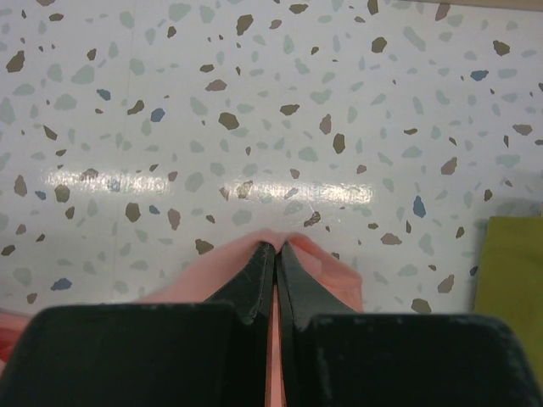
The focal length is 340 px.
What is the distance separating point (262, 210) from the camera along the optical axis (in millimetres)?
328

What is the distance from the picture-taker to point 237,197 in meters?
0.328

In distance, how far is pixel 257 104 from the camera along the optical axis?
334 millimetres

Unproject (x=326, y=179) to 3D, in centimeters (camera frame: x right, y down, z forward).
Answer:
(4.8, -2.9, 33.2)

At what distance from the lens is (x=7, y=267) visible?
315 mm

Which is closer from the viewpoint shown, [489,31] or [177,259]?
[177,259]

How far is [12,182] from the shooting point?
0.319 metres

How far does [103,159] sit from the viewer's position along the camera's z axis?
32.4cm

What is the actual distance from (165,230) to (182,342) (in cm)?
30.8

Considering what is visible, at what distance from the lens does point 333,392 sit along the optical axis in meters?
0.029

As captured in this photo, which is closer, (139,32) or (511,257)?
(511,257)

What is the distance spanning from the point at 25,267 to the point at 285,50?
332 mm

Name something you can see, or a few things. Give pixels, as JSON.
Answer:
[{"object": "salmon fabric", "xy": [335, 267]}]

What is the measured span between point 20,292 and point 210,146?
22.8 cm

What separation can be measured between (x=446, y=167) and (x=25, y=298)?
0.432 meters

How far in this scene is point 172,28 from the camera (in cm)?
33.4

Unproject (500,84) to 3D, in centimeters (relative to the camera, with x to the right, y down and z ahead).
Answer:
(23.3, -13.0, 34.6)

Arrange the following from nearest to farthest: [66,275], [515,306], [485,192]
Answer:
[515,306], [66,275], [485,192]
